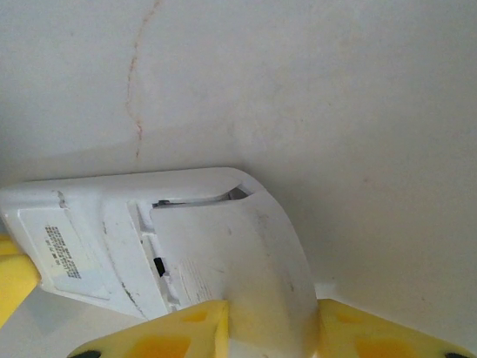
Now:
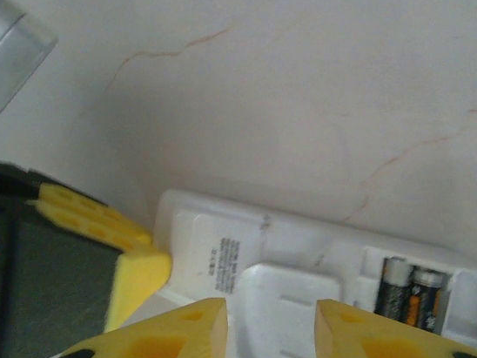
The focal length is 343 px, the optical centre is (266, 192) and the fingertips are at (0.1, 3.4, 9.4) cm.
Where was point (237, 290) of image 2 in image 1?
[82, 274]
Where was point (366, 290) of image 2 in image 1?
[157, 244]
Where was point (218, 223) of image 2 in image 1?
[34, 214]
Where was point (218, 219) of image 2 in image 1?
[33, 209]
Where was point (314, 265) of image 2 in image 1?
[105, 234]
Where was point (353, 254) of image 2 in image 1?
[122, 210]
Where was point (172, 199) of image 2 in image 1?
out of view
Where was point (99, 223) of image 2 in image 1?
out of view
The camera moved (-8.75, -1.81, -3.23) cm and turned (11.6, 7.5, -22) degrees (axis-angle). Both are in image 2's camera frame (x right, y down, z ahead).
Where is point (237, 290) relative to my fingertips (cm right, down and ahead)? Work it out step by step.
Same point in image 1: (82, 274)
Lens distortion: small
Without the rotation = (82, 274) rotated by (-11.6, -7.5, 22) degrees = (-27, 264)
Disparity in x = -27 - 237 = -264 px
Pixels from centre = -27 - 266 = -293 px
Depth = (focal length × move right - pixels from centre × move ahead) / disparity = (343 × (-8.75) - (-293) × (-3.23)) / (-264) = (-3001.25 - 946.39) / (-264) = -3947.64 / (-264) = 15.0 cm
Right of the camera = (x - centre x) × depth / focal length = (237 - 266) × 15.0 / 343 = -1.3 cm
Down from the camera = (y - centre y) × depth / focal length = (290 - 192) × 15.0 / 343 = 4.3 cm
From the fingertips = (right, down, depth) - fingertips = (-1.3, 4.3, 15.0) - (0.1, 3.4, 9.4) = (-1.4, 0.9, 5.6) cm
Between the fingers? no
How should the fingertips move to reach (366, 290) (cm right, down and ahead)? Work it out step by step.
Same point in image 1: (157, 244)
Lens distortion: small
Without the rotation = (157, 244) rotated by (-11.6, -7.5, 22) degrees = (73, 262)
Disparity in x = 73 - 366 = -293 px
Pixels from centre = 73 - 266 = -193 px
Depth = (focal length × move right - pixels from centre × move ahead) / disparity = (343 × (-8.75) - (-193) × (-3.23)) / (-293) = (-3001.25 - 623.39) / (-293) = -3624.64 / (-293) = 12.4 cm
Right of the camera = (x - centre x) × depth / focal length = (366 - 266) × 12.4 / 343 = 3.6 cm
Down from the camera = (y - centre y) × depth / focal length = (290 - 192) × 12.4 / 343 = 3.5 cm
From the fingertips = (right, down, depth) - fingertips = (3.6, 3.5, 12.4) - (0.1, 3.4, 9.4) = (3.5, 0.1, 3.0) cm
Between the fingers? no
